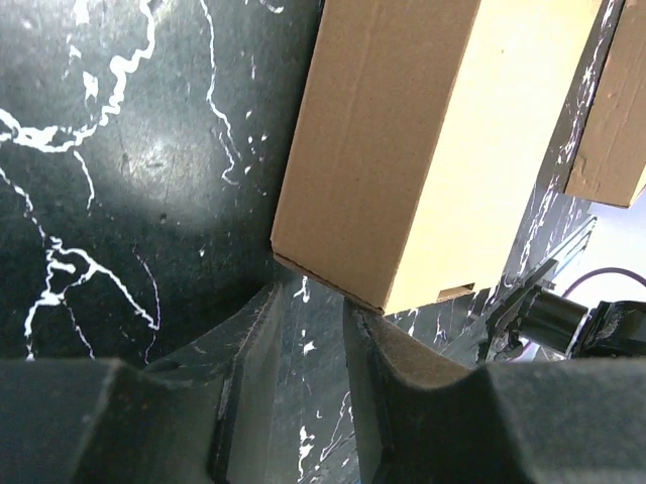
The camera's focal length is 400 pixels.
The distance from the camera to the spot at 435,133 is 0.100 m.
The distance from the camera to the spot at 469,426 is 0.037 m.
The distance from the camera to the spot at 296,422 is 0.199 m.
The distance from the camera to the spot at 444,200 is 0.113 m.
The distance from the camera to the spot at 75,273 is 0.097 m.
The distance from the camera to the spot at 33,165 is 0.084 m.
